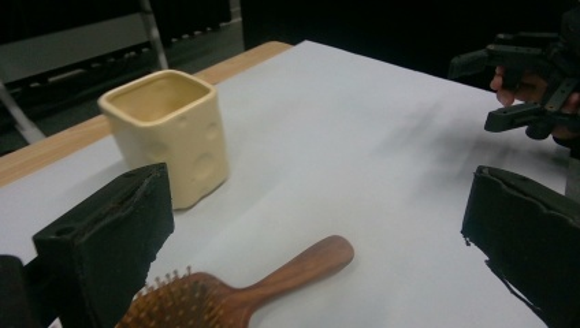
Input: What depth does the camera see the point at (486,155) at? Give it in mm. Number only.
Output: 376
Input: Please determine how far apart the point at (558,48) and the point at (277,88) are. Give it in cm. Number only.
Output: 35.6
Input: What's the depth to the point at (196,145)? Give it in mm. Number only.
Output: 271
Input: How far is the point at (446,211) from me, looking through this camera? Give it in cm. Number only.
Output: 31.1
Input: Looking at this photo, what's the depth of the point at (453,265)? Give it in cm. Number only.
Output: 26.6
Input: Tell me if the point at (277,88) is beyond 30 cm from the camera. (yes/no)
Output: yes
